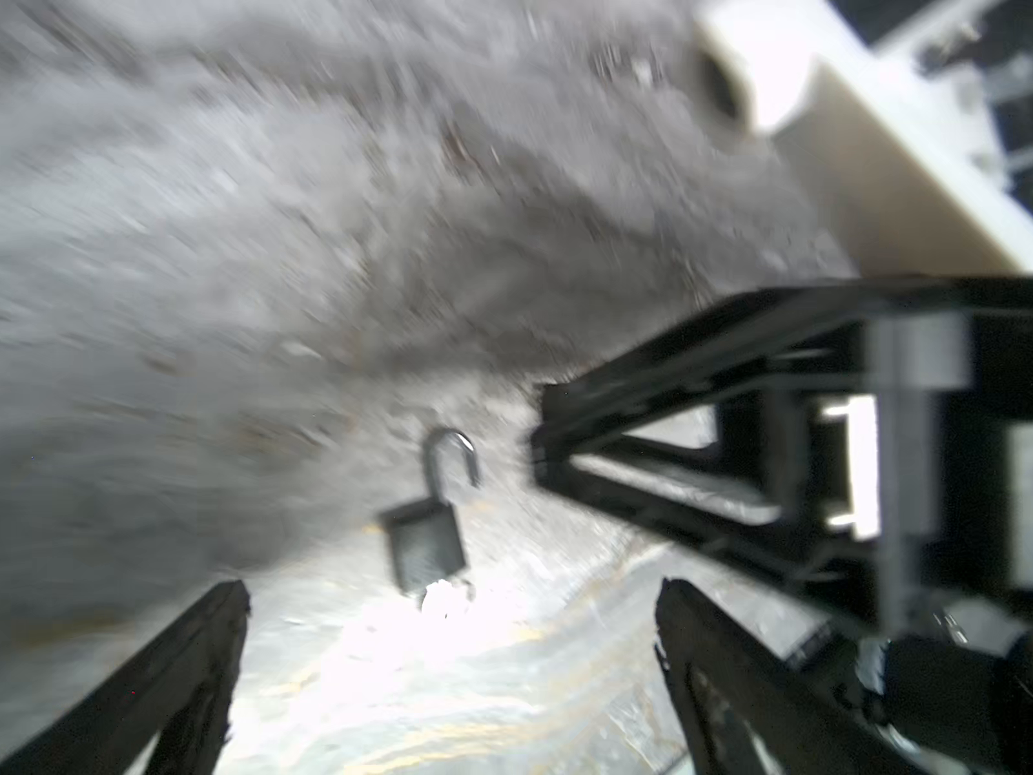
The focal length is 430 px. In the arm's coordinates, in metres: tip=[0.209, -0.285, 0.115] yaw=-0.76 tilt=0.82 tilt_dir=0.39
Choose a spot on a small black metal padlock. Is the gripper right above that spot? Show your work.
Small black metal padlock: pixel (427, 547)
Where the gripper would land: (353, 553)
Error right in the image ≈ 0.033 m
Error up in the image ≈ 0.000 m
Image right, in the arm's axes = (cos(yaw), sin(yaw)) = (cos(-0.76), sin(-0.76)) = (0.725, -0.689)
Image up, in the arm's axes = (-sin(yaw), cos(yaw)) = (0.689, 0.725)
Move = error right × image right + error up × image up = 0.033 × (0.725, -0.689) + 0.000 × (0.689, 0.725) = (0.024, -0.023) m
New position = tip + move = (0.209, -0.285) + (0.024, -0.023) = (0.233, -0.308) m
Distance to move = √(0.024² + (-0.023)²) = 0.033 m
Lined up (within 0.02 m)? 0.033 ≥ 0.02, so no
